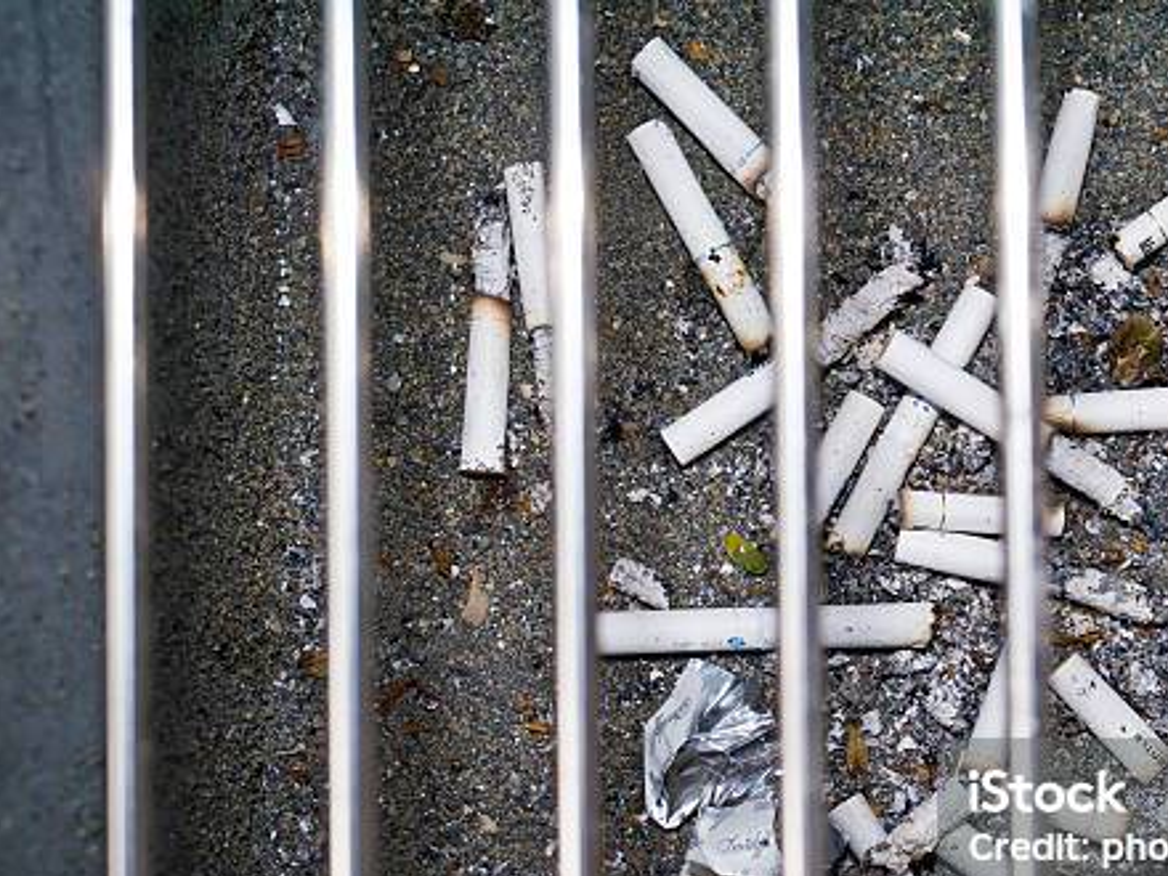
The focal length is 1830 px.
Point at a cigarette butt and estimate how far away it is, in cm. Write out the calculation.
Location: (760, 630)
Opposite edges: (598, 633), (930, 625)
Apparent size = sqrt((930 - 598)^2 + (633 - 625)^2) = 332 px
Actual size: about 5.5 cm
Distance from the camera = focal length * actual size / apparent size = 1830 * 5.5 / 332 = 30.3 cm
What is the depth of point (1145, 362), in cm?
30.6
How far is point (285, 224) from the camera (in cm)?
30.7
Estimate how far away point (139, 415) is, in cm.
29.2
